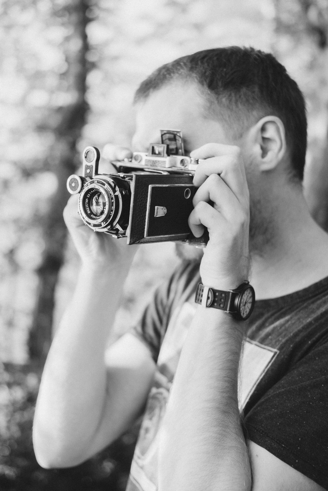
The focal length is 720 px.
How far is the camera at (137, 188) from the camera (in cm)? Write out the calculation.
Endpoints: (67, 189), (197, 189)
Real size ≈ 14.1 cm
Size in pixels = 197 - 67 = 130 px
Distance from the camera = focal length * real size / size in pixels = 720 * 14.1 / 130 = 78.1 cm
